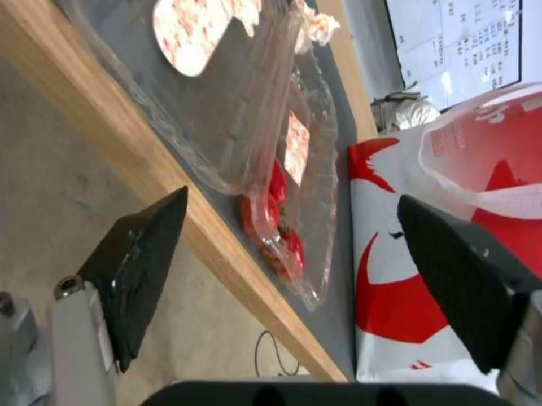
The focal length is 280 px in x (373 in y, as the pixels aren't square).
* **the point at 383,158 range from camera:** 412 mm.
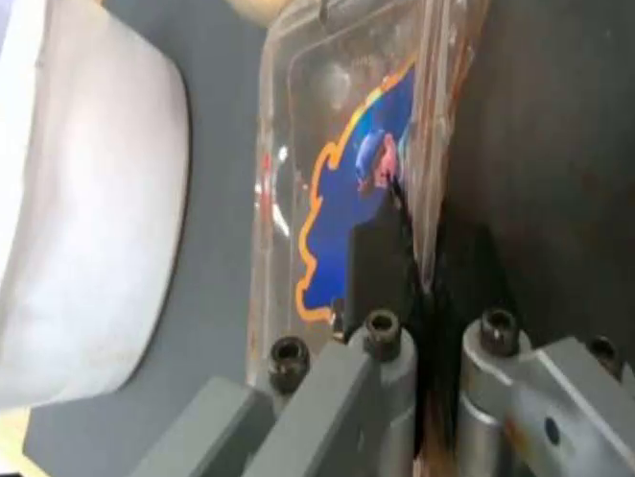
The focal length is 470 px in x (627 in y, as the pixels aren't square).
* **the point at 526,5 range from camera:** 145 mm.
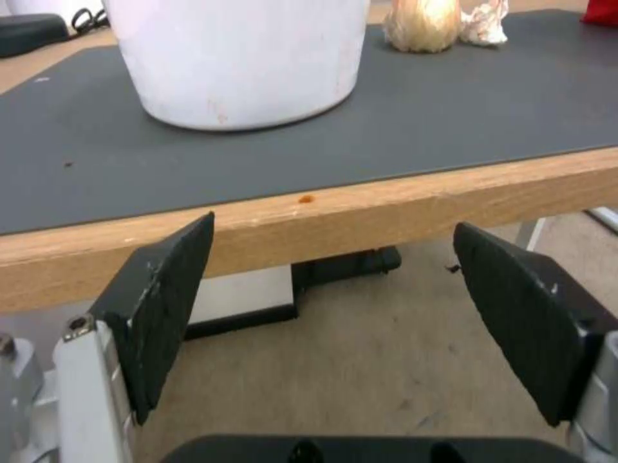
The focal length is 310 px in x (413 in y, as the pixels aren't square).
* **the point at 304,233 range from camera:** 162 mm.
